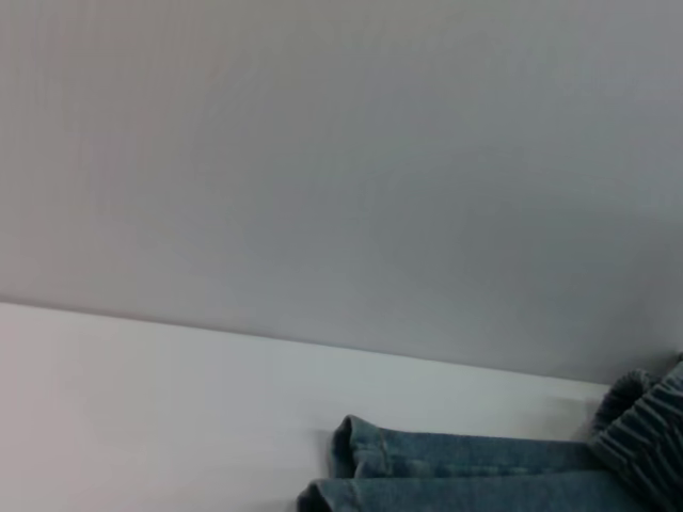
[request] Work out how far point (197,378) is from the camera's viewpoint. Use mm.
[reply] approx. 310 mm
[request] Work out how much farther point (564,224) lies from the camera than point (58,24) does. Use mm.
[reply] approx. 84 mm
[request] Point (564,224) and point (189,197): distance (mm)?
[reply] approx. 191 mm
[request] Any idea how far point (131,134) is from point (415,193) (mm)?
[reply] approx. 134 mm
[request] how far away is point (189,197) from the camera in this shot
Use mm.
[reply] approx. 304 mm
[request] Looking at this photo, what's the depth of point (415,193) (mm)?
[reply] approx. 318 mm
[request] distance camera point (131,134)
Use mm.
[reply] approx. 284 mm
